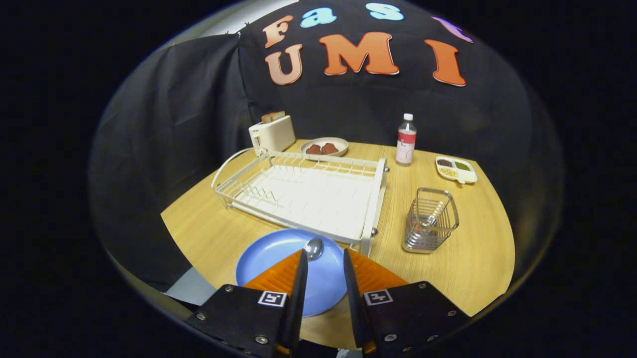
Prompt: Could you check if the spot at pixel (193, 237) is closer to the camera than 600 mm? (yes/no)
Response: yes

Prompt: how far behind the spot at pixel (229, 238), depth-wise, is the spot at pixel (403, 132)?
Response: 112 mm

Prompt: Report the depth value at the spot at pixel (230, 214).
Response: 383 mm

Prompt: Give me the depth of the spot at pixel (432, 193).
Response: 250 mm

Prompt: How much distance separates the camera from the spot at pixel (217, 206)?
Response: 417 mm

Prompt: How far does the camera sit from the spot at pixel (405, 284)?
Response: 73 mm

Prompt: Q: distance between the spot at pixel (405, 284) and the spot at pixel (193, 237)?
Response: 473 mm

